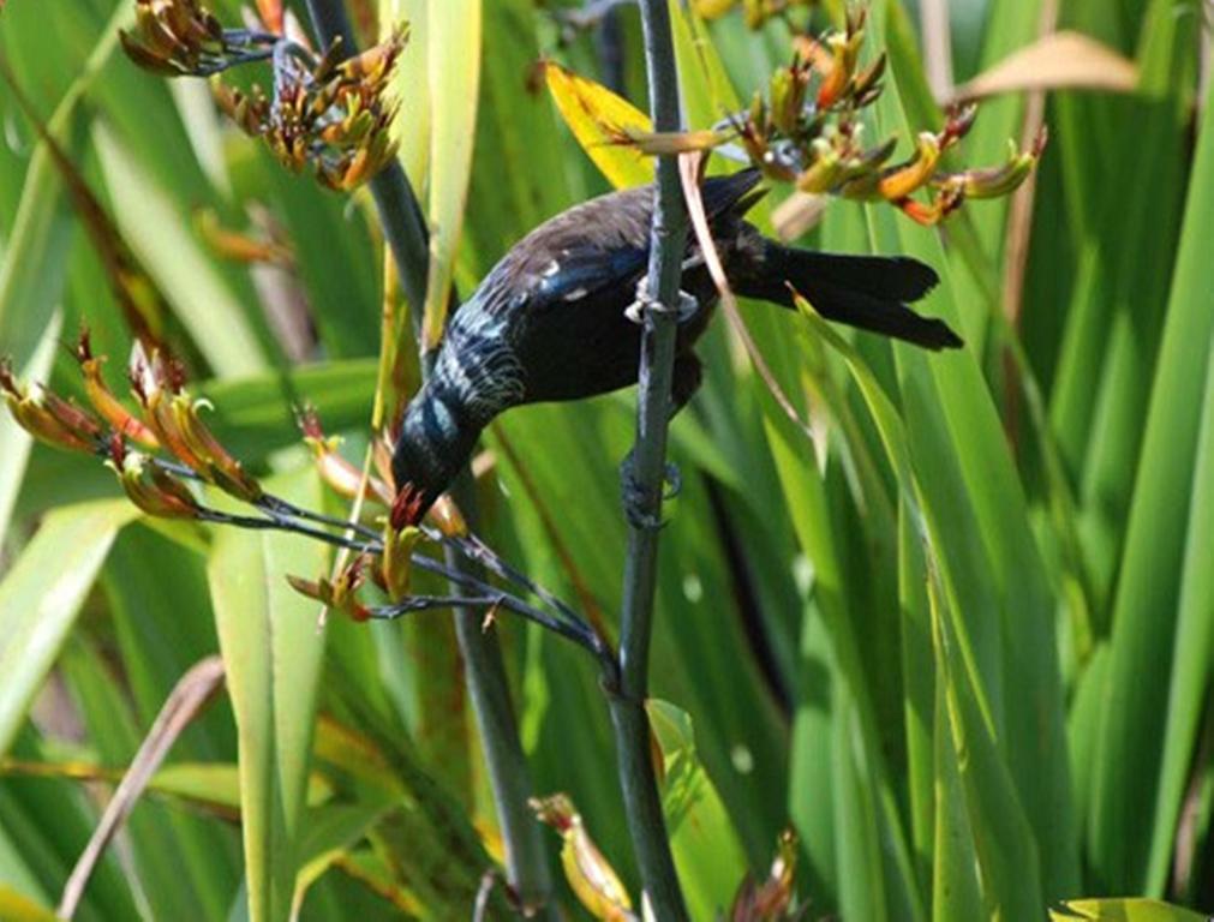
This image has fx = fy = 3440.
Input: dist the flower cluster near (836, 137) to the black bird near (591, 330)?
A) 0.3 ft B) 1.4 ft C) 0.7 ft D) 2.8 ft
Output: B
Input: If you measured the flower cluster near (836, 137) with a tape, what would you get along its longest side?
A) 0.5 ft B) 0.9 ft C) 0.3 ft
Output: A
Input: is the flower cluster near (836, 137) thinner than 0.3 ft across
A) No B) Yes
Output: B
